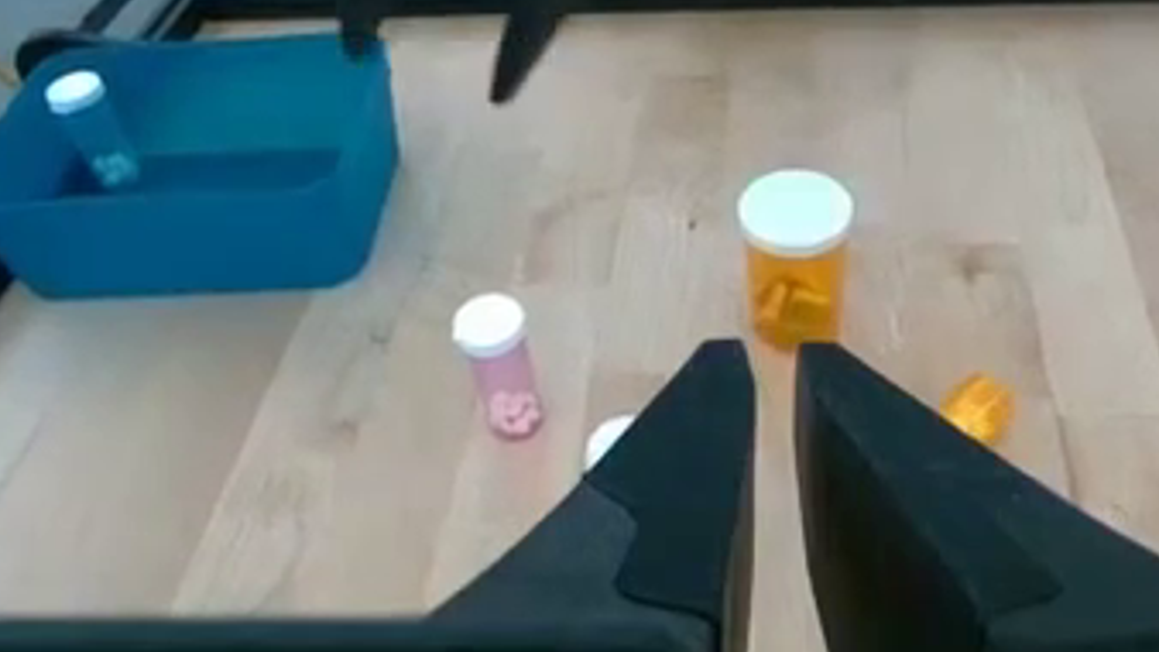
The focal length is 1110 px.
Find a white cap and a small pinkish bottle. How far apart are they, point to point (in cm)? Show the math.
White cap: pixel (797, 207), depth ~ 44.2 cm
Small pinkish bottle: pixel (485, 324), depth ~ 41.4 cm
Offset across the image ~ 12.7 cm
Depth offset = 44.2 - 41.4 = 2.8 cm
Distance = sqrt(offset across the image**2 + depth offset**2) = sqrt(12.7**2 + 2.8**2) = 13.0 cm
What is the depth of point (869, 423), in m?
0.086
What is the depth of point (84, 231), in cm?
49.4
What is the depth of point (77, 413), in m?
0.475
